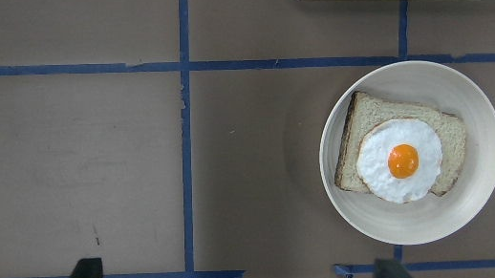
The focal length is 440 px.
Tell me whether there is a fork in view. No, there is no fork in view.
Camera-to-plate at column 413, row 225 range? 49.2 cm
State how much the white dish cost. Can't tell from the photo
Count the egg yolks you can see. One yolk
